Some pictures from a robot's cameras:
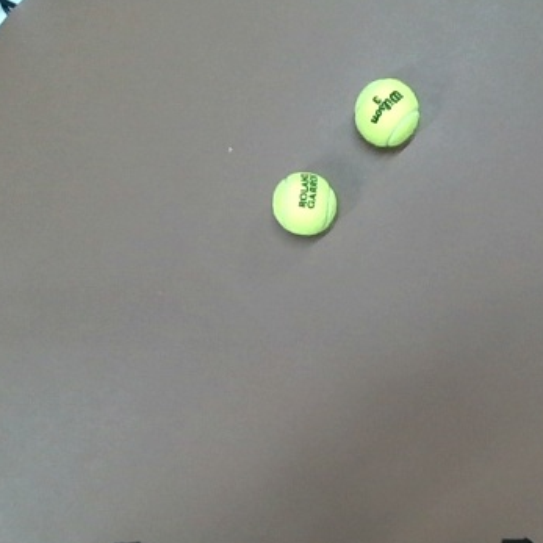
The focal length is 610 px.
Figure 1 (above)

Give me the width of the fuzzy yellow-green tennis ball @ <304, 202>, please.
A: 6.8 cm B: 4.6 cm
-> A
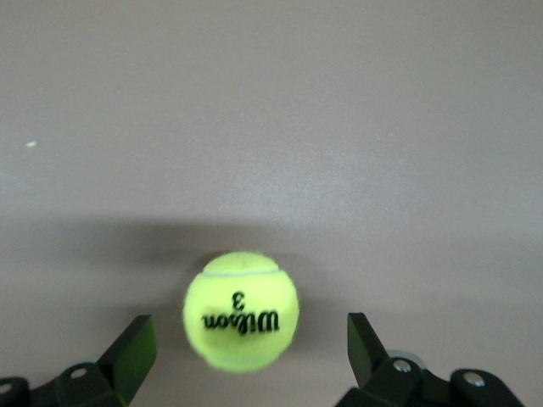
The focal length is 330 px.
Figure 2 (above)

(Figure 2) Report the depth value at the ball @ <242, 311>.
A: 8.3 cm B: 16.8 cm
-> B
